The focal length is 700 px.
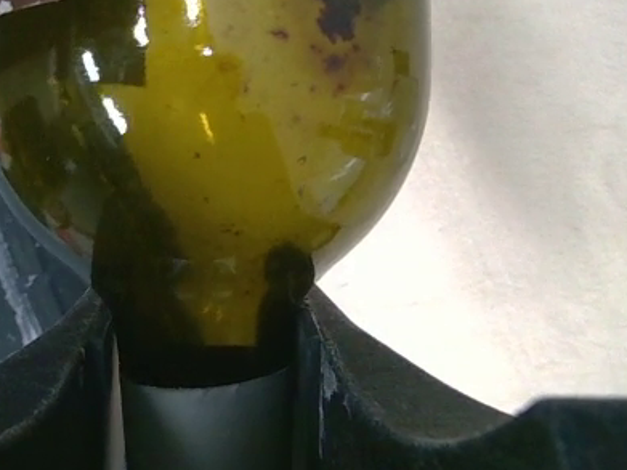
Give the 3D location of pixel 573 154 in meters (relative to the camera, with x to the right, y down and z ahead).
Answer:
(0.105, -0.033, 0.303)

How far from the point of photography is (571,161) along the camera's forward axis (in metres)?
0.304

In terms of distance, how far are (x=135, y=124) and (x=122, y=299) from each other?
3.0cm

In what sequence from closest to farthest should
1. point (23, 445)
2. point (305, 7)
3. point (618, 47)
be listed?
point (23, 445) → point (305, 7) → point (618, 47)

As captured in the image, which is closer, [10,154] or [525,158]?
[10,154]

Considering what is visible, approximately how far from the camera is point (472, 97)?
1.008 ft

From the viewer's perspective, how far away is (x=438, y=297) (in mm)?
322

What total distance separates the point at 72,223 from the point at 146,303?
0.016 metres

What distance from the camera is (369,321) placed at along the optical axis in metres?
0.330

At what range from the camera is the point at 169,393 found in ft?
0.329

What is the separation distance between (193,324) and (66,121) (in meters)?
0.035

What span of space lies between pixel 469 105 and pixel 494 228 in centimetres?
5.4

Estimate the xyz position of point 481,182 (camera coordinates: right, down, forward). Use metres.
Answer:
(0.071, -0.023, 0.312)

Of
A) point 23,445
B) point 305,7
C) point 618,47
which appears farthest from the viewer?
point 618,47

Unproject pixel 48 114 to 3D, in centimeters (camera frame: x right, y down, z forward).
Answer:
(-3.6, -1.6, 9.1)

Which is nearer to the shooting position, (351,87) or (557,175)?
(351,87)

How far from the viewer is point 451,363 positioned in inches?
12.81

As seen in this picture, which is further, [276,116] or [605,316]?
[605,316]

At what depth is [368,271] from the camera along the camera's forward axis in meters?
0.327

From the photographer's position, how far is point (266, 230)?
0.096m

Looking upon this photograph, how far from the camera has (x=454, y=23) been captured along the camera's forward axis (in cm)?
30.4

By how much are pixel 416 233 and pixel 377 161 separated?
0.224 meters

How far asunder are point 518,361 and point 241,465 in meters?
0.237
